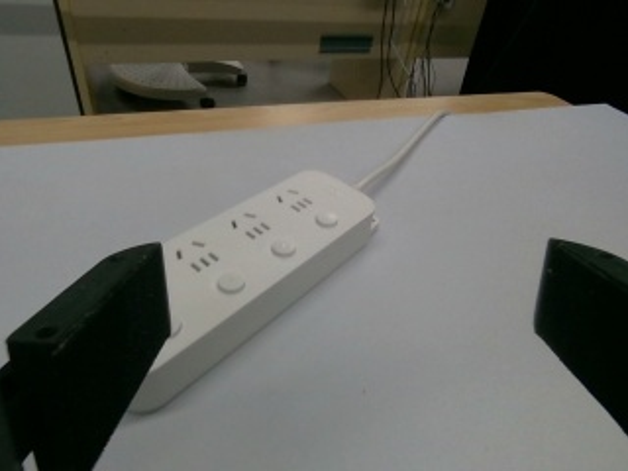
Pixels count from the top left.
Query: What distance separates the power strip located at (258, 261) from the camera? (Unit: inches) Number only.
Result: 9.7
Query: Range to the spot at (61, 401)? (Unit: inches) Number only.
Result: 2.4
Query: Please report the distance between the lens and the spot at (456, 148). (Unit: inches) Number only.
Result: 18.1
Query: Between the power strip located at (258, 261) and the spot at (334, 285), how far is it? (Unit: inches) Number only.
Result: 2.4
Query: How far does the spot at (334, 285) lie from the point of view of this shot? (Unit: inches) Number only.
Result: 11.1
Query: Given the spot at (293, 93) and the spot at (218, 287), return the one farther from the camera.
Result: spot at (293, 93)
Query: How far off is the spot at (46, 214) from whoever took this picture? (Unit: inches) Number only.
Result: 11.6
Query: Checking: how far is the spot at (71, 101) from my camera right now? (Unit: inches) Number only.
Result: 48.9
